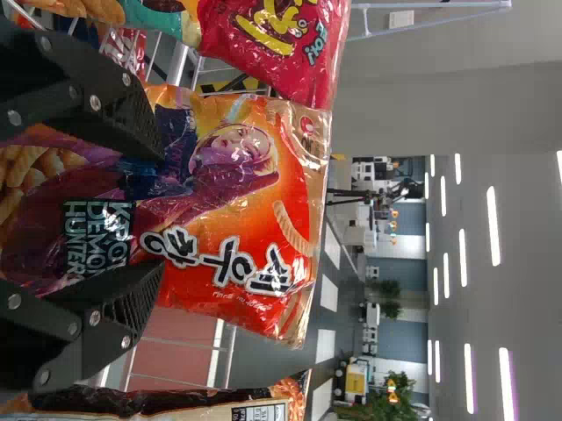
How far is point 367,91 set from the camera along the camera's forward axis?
1775 millimetres

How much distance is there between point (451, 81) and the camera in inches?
63.93

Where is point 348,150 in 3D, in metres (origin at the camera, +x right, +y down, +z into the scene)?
(0.408, -0.376, 2.237)

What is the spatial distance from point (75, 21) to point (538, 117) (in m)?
2.065

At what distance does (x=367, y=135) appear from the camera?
207.0cm

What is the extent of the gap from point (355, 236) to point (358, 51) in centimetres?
496.3

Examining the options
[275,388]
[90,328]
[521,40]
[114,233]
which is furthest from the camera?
[521,40]

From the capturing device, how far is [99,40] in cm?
26.4

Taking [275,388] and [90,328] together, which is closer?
[90,328]

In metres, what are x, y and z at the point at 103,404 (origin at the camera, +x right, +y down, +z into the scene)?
(-0.087, 0.094, 0.164)

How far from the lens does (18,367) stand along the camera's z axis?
81mm

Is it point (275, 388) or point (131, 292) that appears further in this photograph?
point (275, 388)

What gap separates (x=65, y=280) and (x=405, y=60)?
1.785 m

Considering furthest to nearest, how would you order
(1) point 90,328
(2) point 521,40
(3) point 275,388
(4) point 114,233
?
(2) point 521,40, (3) point 275,388, (4) point 114,233, (1) point 90,328

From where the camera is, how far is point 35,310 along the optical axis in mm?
79

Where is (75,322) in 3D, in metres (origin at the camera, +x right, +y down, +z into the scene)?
(-0.055, 0.030, 0.090)

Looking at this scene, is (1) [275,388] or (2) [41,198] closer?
(2) [41,198]

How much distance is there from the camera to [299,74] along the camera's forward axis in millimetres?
247

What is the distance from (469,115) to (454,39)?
0.408 m

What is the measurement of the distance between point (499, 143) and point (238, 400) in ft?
7.192

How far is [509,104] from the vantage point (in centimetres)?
167.6

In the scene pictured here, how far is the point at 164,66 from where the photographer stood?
33.7 centimetres

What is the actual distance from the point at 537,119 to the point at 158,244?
2.122 m
